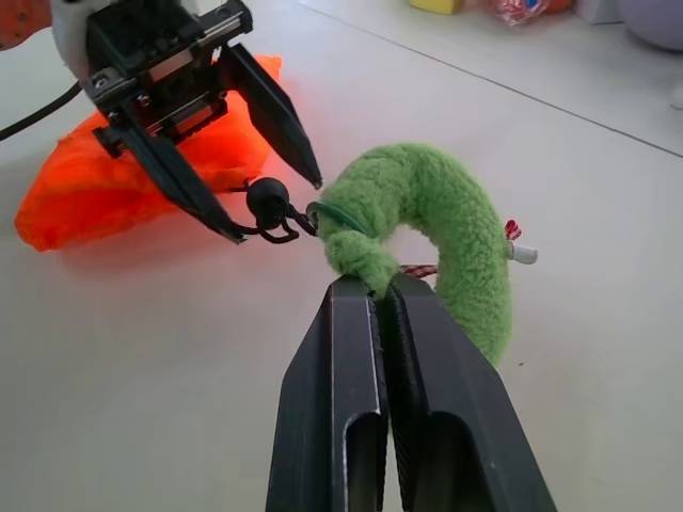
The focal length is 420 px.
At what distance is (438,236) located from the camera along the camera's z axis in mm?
120

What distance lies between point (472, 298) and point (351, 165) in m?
0.050

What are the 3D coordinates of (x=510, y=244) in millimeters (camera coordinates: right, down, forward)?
(52, -3, 124)

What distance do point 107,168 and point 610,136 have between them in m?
0.304

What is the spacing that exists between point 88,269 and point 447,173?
7.78 inches

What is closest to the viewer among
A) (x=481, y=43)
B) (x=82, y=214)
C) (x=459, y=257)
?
(x=459, y=257)

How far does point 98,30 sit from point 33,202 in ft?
0.334

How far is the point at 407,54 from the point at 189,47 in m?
0.252

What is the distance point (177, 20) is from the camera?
177 millimetres

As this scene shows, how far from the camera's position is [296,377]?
0.066 m

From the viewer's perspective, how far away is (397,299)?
0.261 feet

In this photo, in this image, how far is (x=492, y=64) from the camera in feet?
1.145

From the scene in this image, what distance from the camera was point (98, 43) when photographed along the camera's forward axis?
0.176 meters

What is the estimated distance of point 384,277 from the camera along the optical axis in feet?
0.302

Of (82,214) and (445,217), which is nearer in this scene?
(445,217)

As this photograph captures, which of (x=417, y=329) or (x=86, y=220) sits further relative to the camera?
(x=86, y=220)

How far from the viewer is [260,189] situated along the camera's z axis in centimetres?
16.3

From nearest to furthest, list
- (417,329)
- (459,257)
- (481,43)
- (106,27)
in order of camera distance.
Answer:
(417,329)
(459,257)
(106,27)
(481,43)

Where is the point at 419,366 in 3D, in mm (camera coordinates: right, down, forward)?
(13, 17, 63)

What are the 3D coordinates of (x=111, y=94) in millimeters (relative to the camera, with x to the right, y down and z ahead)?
(-92, -66, 171)

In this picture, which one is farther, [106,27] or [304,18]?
[304,18]

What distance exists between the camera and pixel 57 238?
0.741ft
